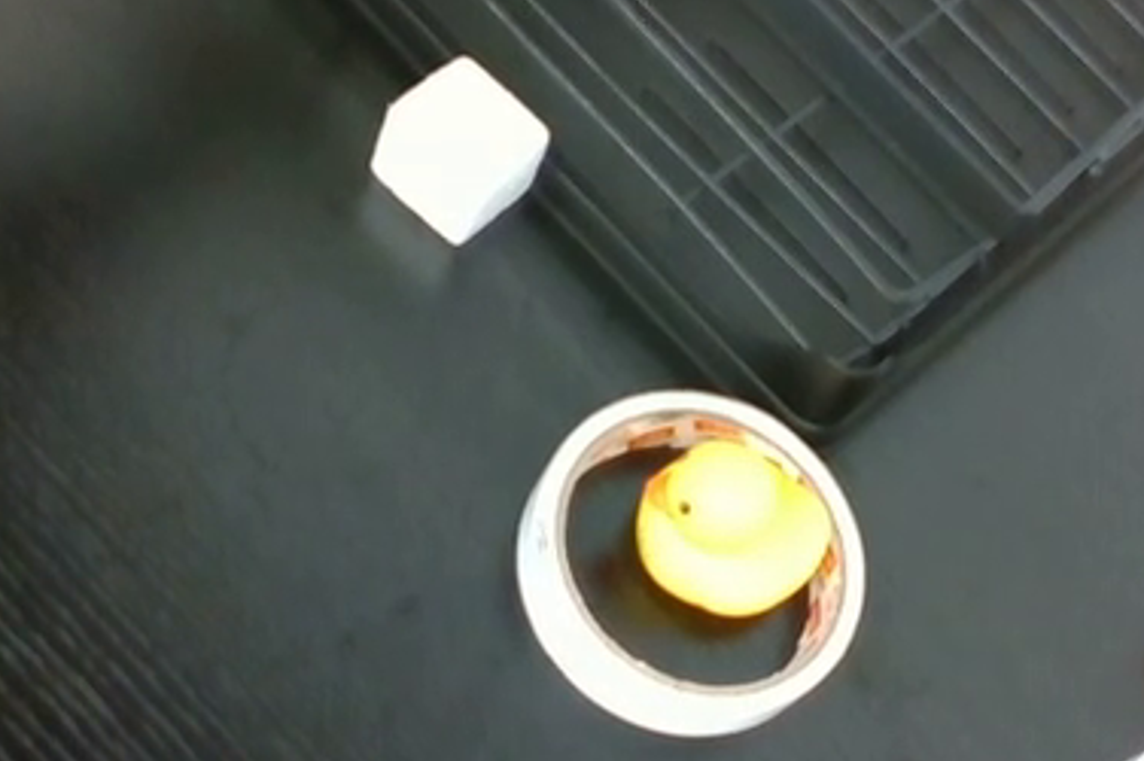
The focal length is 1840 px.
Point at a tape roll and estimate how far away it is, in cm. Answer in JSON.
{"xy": [640, 692], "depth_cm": 46.9}
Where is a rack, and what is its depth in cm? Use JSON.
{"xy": [780, 80], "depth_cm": 56.6}
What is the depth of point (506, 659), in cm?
47.7
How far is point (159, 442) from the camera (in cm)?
47.1
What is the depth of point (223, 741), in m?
0.445
